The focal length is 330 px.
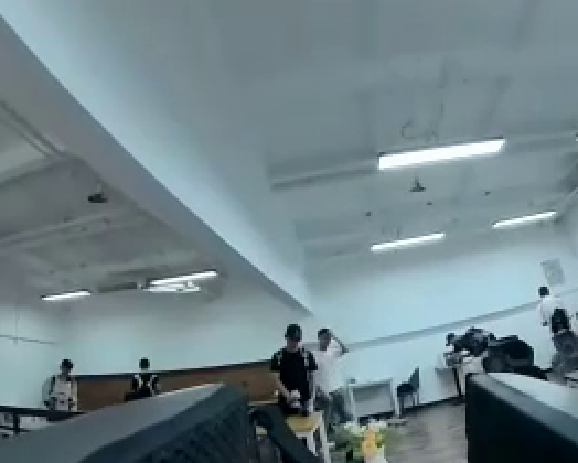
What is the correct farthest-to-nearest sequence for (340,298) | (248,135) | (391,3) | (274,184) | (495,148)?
(340,298)
(274,184)
(248,135)
(495,148)
(391,3)

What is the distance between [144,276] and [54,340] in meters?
2.719

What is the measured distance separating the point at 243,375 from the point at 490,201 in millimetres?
5797

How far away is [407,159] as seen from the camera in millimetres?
2823

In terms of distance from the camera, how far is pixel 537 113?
3405 millimetres

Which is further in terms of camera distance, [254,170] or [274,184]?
[274,184]

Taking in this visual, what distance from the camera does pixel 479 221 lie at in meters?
5.604

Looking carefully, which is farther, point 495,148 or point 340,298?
point 340,298

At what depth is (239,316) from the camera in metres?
6.470

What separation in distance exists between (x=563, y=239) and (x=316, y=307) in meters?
5.393

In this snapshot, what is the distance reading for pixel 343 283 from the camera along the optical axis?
249.94 inches

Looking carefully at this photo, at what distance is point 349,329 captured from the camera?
6089 millimetres

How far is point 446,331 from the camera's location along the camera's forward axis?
5.686m

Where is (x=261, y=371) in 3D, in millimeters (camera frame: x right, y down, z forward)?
(-576, 2683, 6195)

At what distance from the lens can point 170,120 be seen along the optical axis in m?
1.779

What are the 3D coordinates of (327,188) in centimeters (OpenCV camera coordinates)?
(53.6, -61.0, 464.3)

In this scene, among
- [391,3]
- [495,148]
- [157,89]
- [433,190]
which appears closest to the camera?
[157,89]

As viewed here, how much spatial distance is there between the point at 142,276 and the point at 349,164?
460.1cm

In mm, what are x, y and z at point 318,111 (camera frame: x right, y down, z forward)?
(293, -1276, 3393)

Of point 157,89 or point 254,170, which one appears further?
point 254,170

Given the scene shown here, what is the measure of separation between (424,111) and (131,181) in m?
3.156

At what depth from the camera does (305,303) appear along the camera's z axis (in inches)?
213.41

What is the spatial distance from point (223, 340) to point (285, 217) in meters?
2.940
